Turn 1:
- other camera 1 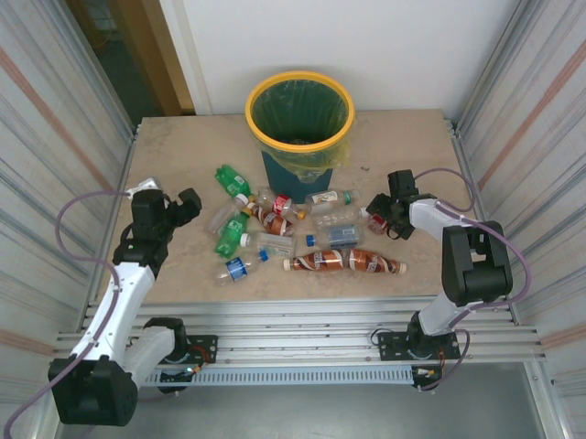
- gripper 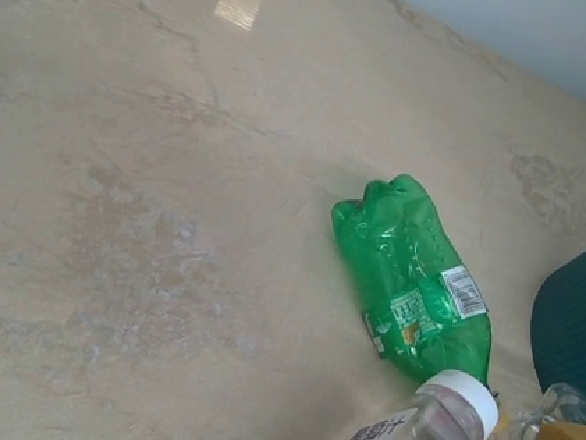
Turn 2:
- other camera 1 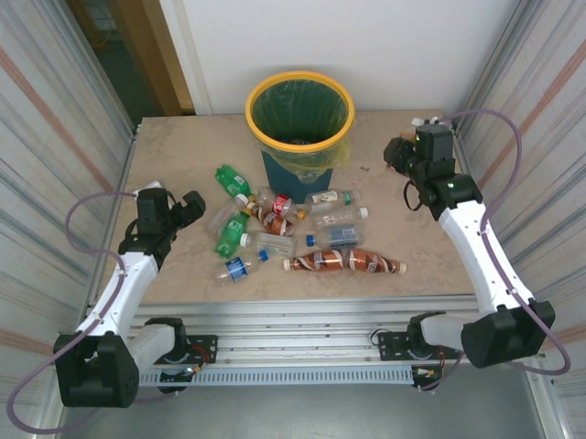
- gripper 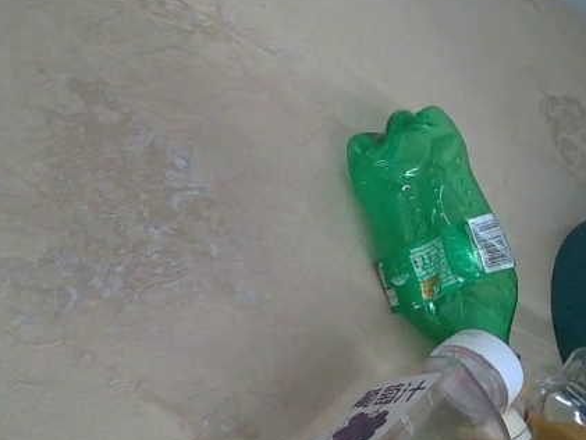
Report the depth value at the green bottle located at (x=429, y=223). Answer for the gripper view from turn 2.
29.0 cm.

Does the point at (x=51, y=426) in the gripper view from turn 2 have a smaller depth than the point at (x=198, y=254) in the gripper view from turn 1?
Yes.

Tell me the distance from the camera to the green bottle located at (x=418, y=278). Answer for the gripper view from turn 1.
32.6 cm.

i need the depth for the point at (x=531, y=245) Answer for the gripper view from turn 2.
37.4 cm.

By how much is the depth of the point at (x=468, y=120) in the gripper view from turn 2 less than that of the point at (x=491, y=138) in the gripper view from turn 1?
9.7 cm.

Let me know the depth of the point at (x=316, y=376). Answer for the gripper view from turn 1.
30.6 cm.

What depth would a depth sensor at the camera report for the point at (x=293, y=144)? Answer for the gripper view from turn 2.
31.6 cm.

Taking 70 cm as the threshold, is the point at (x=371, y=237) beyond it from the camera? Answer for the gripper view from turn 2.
No.

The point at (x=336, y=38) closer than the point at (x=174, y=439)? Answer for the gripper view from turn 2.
No.

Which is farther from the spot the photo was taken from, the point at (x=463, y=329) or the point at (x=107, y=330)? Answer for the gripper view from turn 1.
The point at (x=463, y=329).

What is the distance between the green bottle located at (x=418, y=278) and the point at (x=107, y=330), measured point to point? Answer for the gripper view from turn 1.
17.9 cm.

